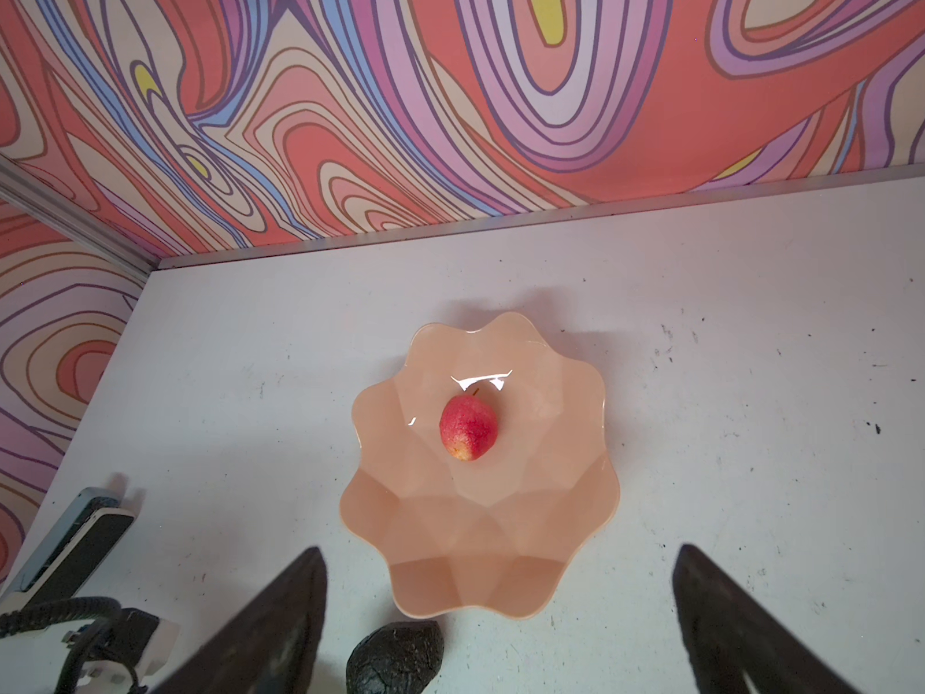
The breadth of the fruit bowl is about 9.4 inches.
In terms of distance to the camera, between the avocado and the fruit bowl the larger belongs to the fruit bowl.
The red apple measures 2.2 inches across.
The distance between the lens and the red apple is 14.1 inches.
